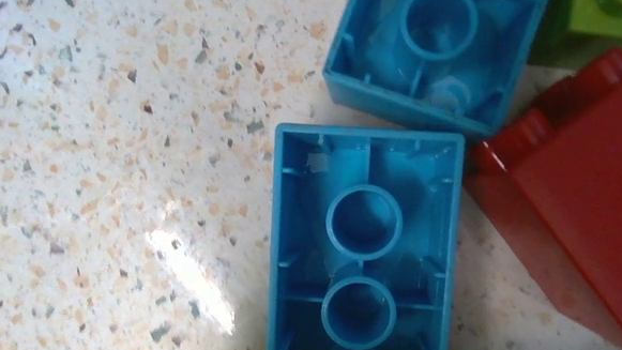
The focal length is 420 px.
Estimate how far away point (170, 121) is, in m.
0.09
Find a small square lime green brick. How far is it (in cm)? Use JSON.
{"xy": [605, 5], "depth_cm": 7.2}
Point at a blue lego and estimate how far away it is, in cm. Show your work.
Position in the image: (367, 198)
Opposite edges: (270, 300), (449, 309)
Apparent size = √((449 − 270)² + (309 − 300)²) = 179 px
Actual size ≈ 3.1 cm
Depth = focal length × actual size ÷ apparent size = 420 × 3.1 ÷ 179 = 7.3 cm
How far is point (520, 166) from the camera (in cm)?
6.3
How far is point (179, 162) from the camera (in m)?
0.09
